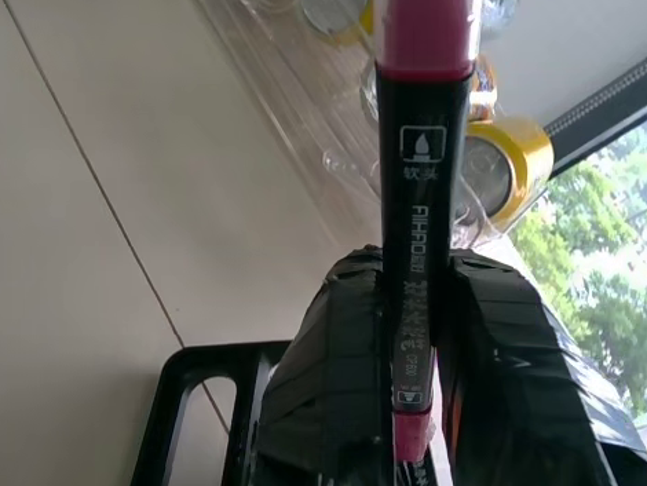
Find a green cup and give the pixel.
Not in frame.
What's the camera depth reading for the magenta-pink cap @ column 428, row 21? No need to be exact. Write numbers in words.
Six centimetres.
